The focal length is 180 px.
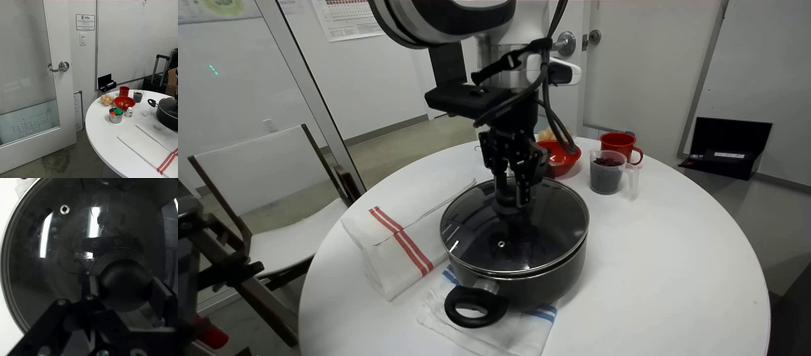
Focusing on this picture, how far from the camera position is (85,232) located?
19.7 cm

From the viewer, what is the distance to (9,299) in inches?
7.89

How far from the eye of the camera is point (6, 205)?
0.310 meters

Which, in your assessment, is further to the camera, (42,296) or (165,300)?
(42,296)

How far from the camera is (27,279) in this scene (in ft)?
0.672

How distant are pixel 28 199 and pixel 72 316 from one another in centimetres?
13.9

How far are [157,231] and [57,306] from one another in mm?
142

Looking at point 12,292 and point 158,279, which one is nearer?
point 158,279

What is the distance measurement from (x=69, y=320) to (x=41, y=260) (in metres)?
0.108

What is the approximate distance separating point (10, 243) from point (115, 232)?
115 millimetres

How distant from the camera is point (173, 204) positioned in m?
0.190

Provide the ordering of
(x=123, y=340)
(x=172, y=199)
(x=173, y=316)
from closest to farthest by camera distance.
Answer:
(x=123, y=340) < (x=173, y=316) < (x=172, y=199)

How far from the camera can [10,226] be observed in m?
0.194

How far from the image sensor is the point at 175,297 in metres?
0.129

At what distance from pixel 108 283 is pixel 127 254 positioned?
0.106 ft

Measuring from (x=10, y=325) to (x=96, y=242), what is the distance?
273 mm

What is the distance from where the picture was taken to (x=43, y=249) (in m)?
0.203

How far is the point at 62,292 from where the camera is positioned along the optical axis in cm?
20.5

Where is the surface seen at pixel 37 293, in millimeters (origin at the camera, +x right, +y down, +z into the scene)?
(-58, 30, 206)

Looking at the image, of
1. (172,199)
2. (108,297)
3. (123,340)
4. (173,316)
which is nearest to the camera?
(123,340)

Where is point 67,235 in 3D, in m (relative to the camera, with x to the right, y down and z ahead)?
(-0.024, -0.034, 0.199)

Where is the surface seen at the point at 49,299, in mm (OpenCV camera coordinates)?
(-45, 37, 207)

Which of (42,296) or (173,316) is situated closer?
(173,316)
